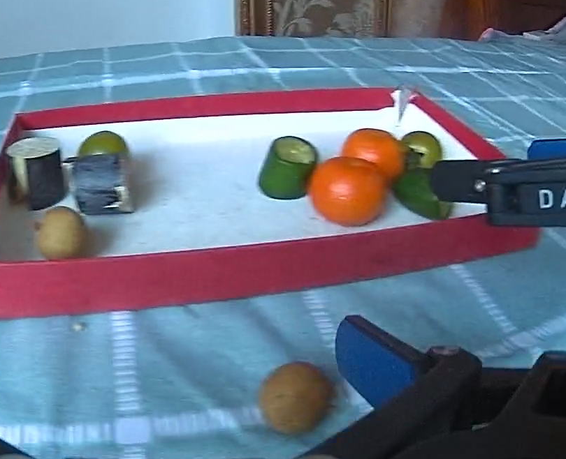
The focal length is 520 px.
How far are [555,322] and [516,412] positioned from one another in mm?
188

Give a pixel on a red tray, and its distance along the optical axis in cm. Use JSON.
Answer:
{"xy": [251, 271], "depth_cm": 22.8}

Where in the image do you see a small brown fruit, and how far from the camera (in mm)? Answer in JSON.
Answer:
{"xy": [60, 233], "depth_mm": 228}

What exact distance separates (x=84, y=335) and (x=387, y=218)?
185 millimetres

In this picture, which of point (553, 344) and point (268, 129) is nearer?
point (553, 344)

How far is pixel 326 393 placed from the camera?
179mm

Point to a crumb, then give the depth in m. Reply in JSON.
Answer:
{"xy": [80, 327], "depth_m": 0.214}

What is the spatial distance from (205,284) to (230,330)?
0.075 ft

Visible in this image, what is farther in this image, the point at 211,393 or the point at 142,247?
the point at 142,247

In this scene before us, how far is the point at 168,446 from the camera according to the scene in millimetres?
169

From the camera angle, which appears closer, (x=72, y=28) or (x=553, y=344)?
(x=553, y=344)

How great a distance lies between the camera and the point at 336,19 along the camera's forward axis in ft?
3.27

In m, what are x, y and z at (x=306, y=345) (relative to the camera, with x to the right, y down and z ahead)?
(0.011, 0.049, 0.219)

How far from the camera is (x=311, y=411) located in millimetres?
173

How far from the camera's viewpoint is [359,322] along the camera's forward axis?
136mm

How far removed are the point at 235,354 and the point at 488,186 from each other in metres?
0.12

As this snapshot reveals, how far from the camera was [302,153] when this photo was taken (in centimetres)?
31.1

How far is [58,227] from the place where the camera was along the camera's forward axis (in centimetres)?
22.8

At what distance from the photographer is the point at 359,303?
245mm

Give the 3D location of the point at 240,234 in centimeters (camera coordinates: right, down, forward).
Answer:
(-2.3, 0.2, 28.2)
